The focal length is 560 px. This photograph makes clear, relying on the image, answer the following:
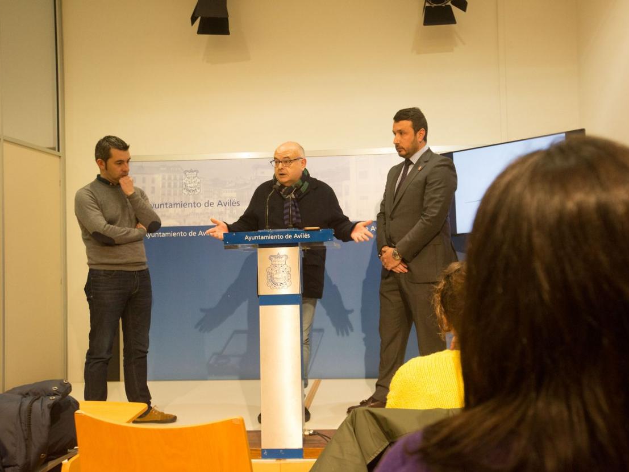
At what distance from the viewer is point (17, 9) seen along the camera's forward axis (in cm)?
442

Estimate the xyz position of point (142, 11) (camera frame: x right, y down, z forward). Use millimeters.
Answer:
(-1476, -1935, 4898)

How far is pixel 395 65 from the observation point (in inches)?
184

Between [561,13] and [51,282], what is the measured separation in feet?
15.4

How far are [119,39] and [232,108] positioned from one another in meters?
1.16

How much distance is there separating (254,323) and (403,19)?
2798mm

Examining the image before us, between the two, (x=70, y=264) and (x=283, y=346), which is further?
(x=70, y=264)

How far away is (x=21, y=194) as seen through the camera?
436 cm

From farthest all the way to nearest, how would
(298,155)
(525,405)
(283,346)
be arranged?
(298,155), (283,346), (525,405)

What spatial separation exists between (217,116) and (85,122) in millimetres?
1152

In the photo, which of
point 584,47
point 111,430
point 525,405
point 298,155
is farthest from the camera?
point 584,47

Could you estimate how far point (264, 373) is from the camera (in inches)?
110

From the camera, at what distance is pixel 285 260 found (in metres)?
2.86

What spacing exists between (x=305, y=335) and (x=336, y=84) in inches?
90.2

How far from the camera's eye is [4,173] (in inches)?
165

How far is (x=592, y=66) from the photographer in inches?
168

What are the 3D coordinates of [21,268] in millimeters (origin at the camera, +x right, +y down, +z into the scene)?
(-2225, 248, 4341)

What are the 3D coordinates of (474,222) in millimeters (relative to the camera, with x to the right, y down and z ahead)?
(161, -13, 565)

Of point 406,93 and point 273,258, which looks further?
point 406,93

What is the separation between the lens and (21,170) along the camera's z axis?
438cm

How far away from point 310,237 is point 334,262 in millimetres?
1834

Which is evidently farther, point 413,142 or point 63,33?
point 63,33

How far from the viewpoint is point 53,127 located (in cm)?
482
